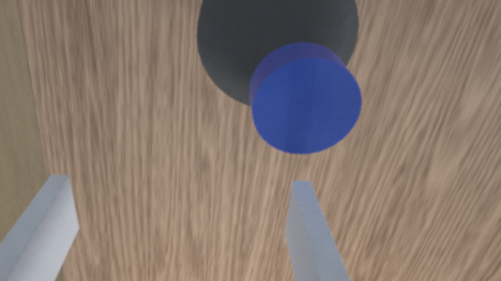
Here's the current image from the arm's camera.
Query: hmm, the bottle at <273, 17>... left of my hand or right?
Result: right
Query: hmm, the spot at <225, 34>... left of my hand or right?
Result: right
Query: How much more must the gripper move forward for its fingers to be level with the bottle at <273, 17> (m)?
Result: 0.038
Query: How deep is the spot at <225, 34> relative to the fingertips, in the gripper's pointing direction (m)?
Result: 0.050
